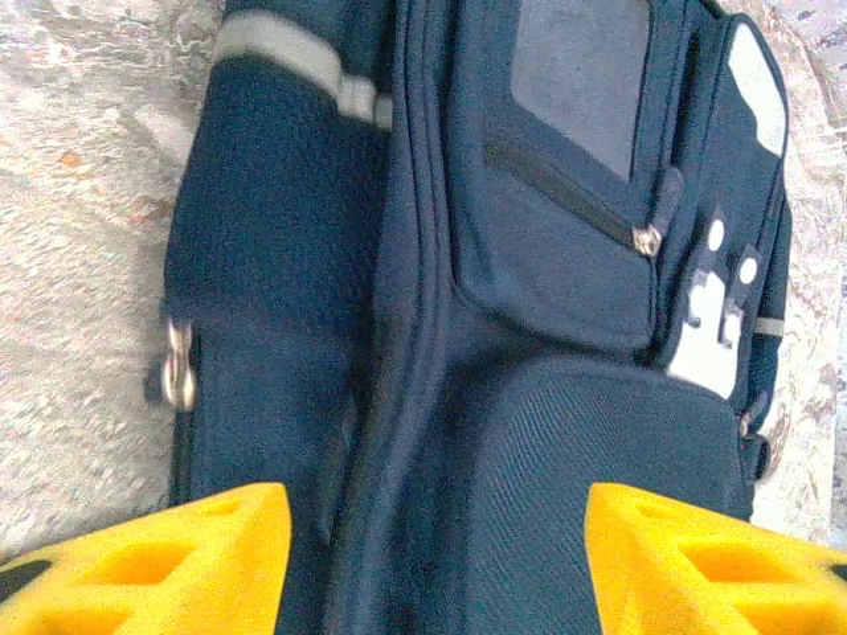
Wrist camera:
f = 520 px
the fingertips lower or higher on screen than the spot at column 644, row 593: Higher.
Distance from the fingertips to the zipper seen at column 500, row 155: 5 inches.
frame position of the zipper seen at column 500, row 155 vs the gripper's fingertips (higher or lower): Higher.
